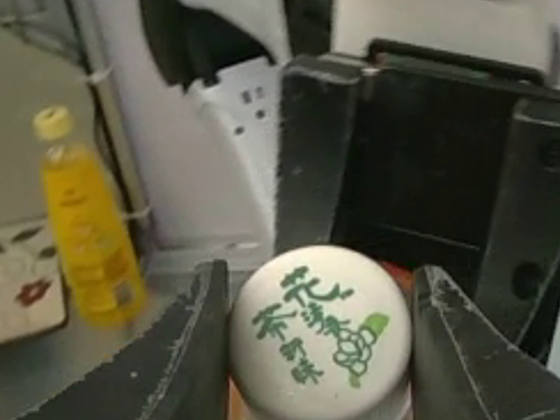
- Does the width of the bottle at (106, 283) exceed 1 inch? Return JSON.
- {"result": true}
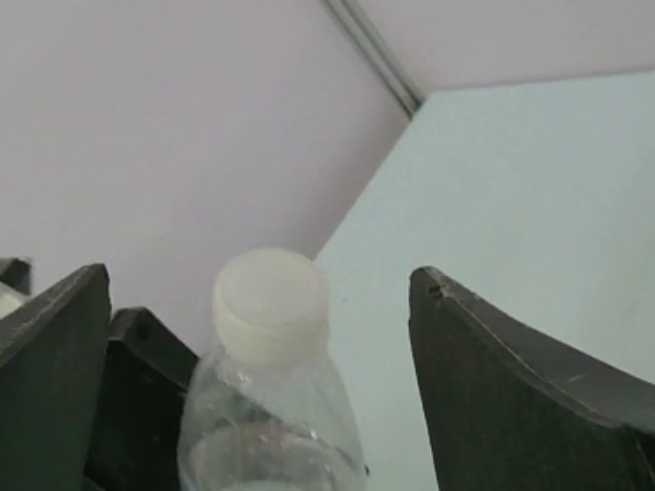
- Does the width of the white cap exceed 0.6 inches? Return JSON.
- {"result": true}
